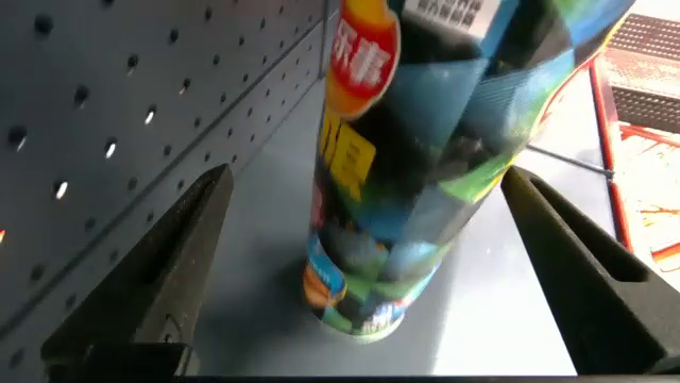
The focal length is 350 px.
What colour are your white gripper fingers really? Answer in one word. Black
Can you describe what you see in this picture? A colourful, patterned cylindrical can is on a grey surface between two dark gripper fingers, with a perforated grey panel on the left.
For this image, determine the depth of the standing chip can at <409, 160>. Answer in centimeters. 9.2 centimetres
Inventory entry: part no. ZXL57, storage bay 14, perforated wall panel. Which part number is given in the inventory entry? The part number is ZXL57.
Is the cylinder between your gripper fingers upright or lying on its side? Upright, slightly tilted in view
